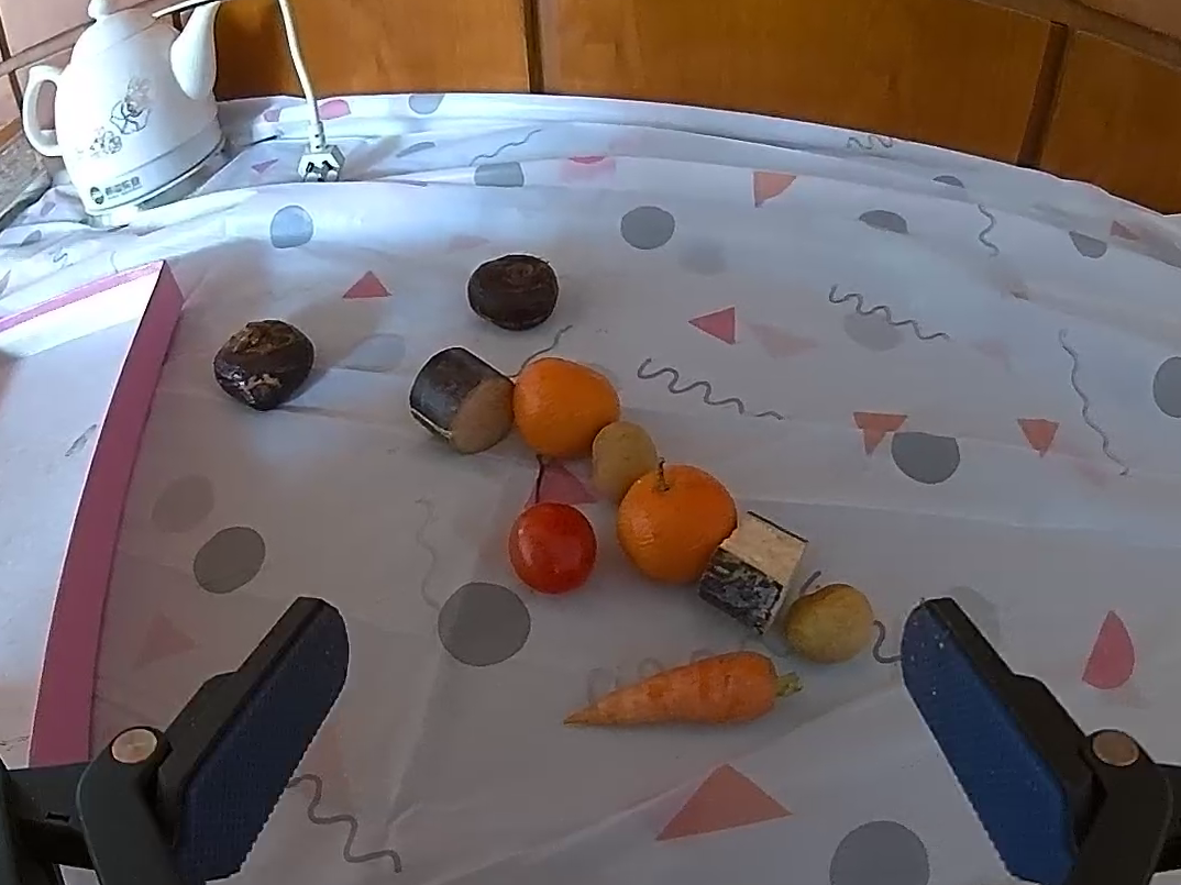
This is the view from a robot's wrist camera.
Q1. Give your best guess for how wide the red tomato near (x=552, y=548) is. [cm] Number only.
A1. 2.8

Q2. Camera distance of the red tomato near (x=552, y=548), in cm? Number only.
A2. 21.1

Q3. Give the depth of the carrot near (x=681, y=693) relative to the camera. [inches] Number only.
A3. 7.1

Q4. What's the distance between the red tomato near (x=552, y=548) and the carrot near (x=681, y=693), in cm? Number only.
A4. 6.2

